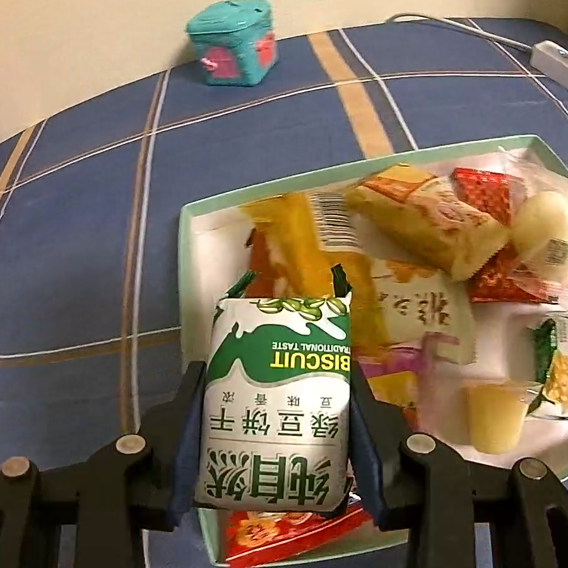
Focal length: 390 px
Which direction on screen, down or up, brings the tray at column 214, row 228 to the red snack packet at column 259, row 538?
down

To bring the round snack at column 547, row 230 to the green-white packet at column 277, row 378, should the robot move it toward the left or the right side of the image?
left

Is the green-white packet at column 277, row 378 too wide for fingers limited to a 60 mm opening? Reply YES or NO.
NO.

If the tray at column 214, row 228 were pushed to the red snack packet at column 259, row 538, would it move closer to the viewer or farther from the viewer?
closer

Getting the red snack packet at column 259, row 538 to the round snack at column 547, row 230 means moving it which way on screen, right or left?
right

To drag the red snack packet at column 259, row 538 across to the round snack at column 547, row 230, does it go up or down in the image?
up

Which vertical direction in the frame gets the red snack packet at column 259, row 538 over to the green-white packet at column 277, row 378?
up

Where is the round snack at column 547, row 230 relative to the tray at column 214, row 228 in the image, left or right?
right

